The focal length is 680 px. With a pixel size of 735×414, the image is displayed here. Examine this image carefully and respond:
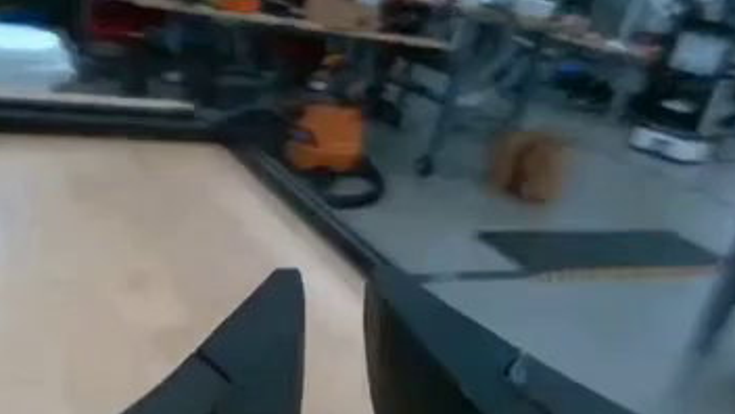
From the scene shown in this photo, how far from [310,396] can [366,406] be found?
1.32 inches

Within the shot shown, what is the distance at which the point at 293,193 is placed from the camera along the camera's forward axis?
67.2 cm

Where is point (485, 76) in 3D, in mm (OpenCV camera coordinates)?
(753, -858, 4582)

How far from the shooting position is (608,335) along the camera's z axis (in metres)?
2.705

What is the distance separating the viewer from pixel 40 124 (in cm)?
68.2

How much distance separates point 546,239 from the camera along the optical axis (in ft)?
11.430

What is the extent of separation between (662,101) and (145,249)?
5.564 meters

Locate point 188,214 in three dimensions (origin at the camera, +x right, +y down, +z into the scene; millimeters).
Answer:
(-158, 7, 583)

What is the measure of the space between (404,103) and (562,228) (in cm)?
153.3

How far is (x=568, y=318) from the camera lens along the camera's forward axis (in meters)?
2.745

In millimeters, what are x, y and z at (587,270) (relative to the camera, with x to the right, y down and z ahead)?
(968, 282, 3234)

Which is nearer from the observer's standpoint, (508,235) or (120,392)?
(120,392)

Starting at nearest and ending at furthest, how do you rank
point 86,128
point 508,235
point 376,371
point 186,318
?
point 376,371, point 186,318, point 86,128, point 508,235

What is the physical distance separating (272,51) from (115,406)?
3.313 meters

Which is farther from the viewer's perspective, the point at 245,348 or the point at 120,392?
the point at 120,392

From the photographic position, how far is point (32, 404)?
0.320 meters

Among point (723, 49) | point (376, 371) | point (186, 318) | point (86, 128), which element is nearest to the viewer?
point (376, 371)

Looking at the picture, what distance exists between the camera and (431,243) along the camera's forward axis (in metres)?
3.070

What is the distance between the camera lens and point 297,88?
11.458ft

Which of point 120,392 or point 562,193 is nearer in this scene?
point 120,392

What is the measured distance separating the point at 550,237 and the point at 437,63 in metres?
1.080

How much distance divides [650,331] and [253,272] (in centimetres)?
261.7

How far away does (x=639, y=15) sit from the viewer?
540.4 cm
